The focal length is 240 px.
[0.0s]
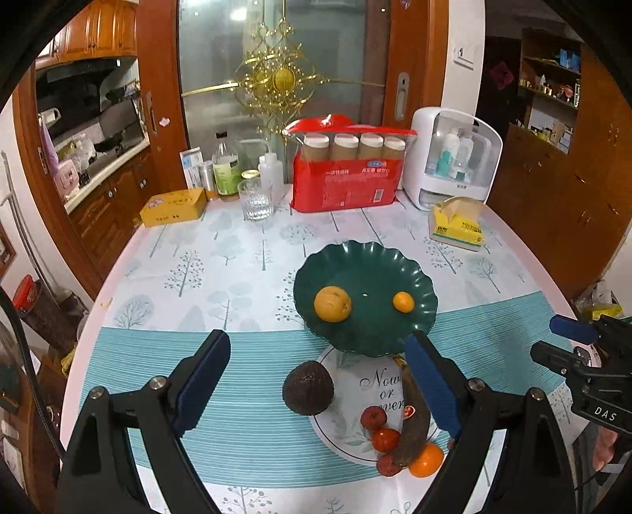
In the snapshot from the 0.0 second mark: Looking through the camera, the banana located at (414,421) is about 22.1cm away.
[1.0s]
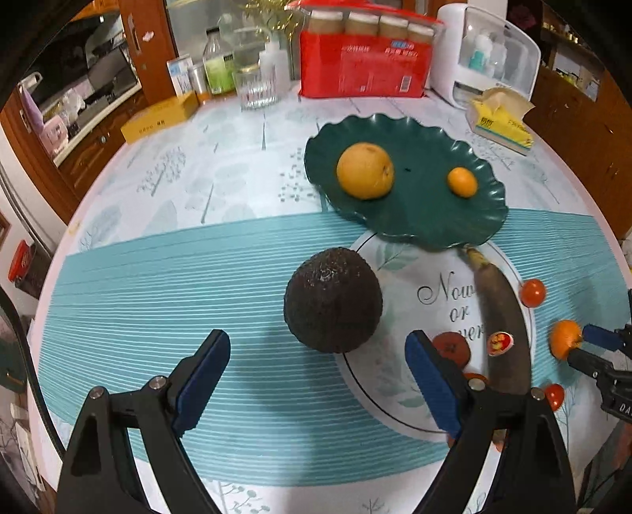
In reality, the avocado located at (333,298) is 5.9cm wide.
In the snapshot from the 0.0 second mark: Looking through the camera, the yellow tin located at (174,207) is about 54.3cm away.
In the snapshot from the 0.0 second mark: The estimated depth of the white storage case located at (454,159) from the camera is 55.9cm.
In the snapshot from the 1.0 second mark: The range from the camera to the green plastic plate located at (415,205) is 22.5cm.
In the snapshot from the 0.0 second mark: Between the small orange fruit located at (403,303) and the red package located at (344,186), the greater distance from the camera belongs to the red package.
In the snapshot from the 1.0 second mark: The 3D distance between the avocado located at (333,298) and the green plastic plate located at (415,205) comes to 15.7cm.
